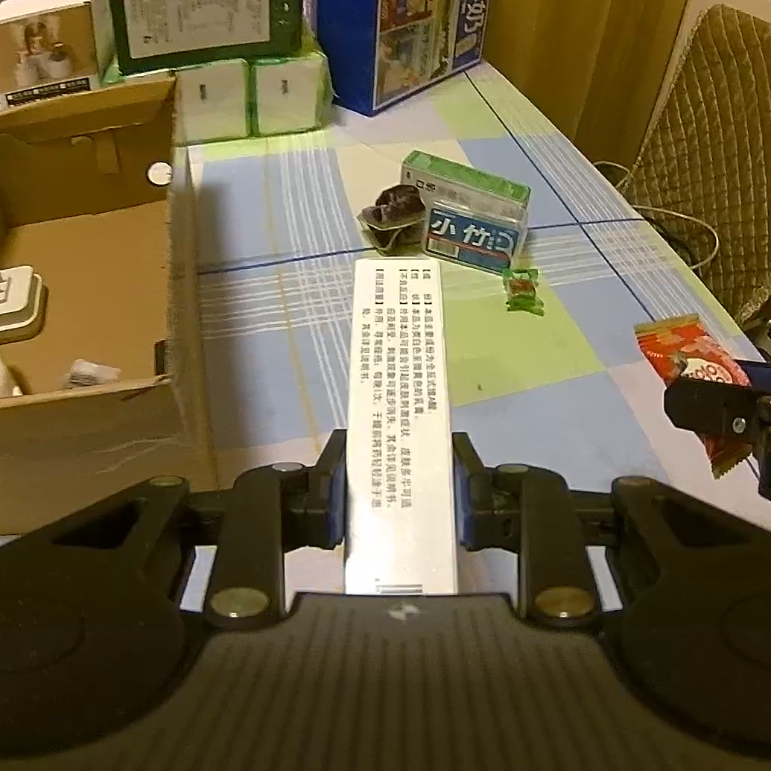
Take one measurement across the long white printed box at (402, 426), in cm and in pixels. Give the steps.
Physical span ≈ 2.5 cm
Edges: (348, 426), (449, 426)
Span in the image = 449 - 348 = 101 px
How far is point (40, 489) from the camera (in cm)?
23.5
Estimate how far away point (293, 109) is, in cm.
59.8
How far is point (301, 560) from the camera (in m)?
0.29
